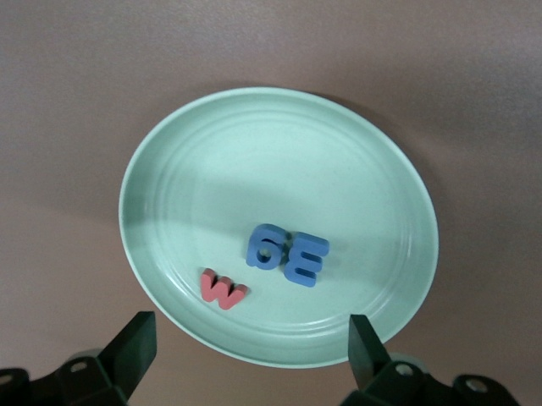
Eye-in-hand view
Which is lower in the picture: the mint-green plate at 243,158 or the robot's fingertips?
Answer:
the robot's fingertips
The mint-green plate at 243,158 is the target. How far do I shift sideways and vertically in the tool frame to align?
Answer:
0.009 m left / 0.088 m up
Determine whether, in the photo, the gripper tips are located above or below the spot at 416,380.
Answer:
above
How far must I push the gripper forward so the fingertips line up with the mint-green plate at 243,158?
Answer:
0.050 m
